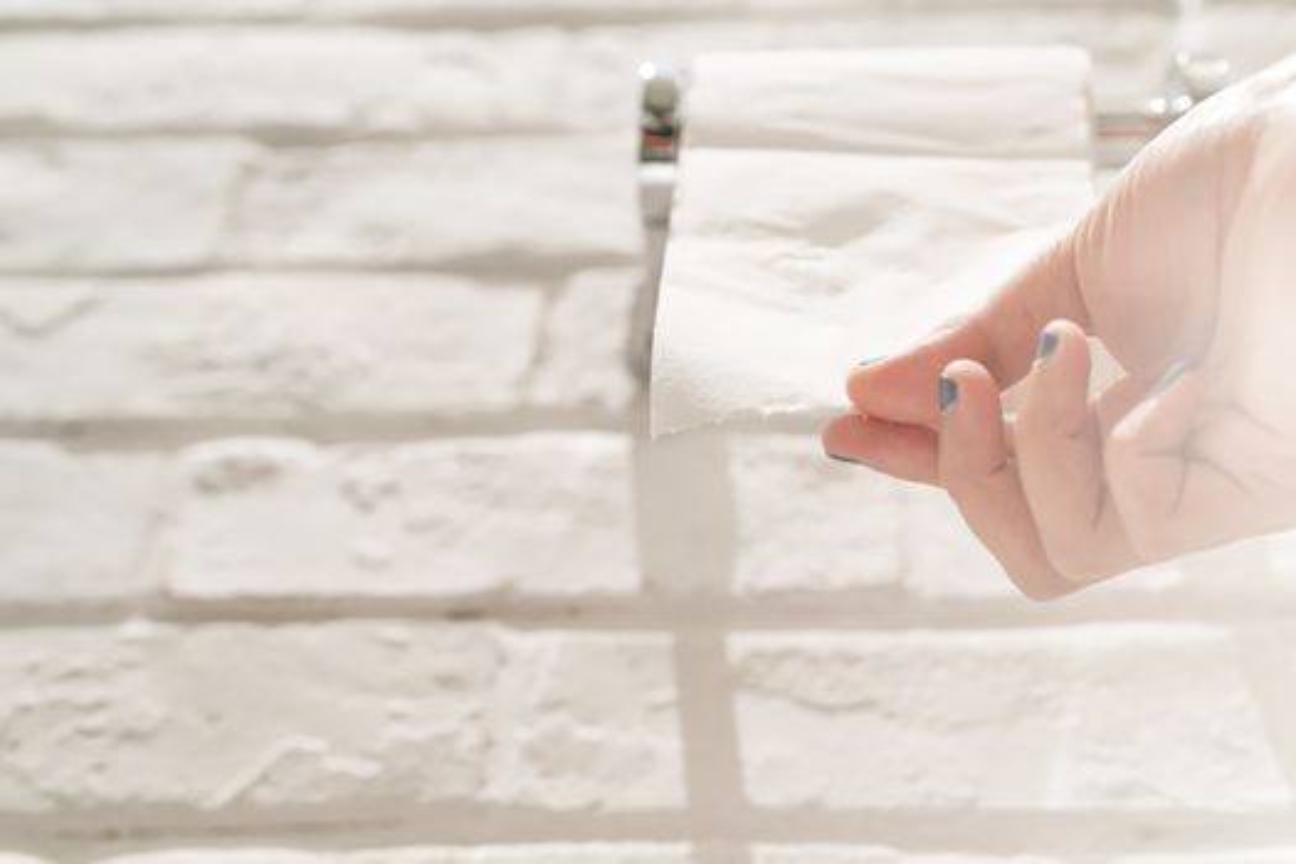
Input: Looking at this picture, how long is the chrome toilet paper holder? Answer in millimetres.
Output: 147
Input: Give me the depth of the chrome toilet paper holder. Answer in millimetres.
Output: 593
Input: For the log: distance between the toilet paper roll at (850,216) and the chrome toilet paper holder at (670,132)? Answer in millimetres.
Output: 60
